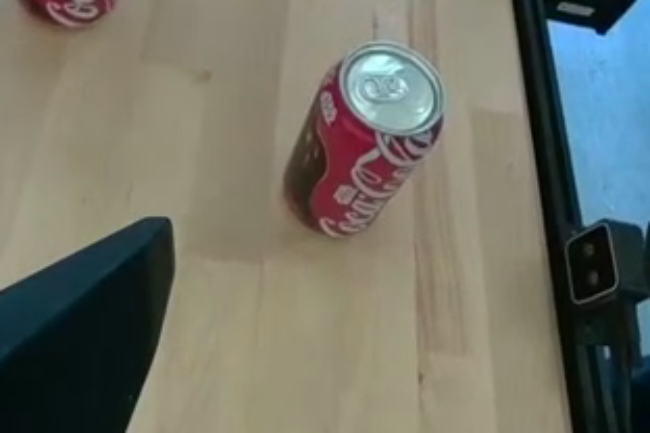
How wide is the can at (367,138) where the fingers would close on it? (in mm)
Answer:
60
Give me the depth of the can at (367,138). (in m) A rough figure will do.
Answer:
0.32
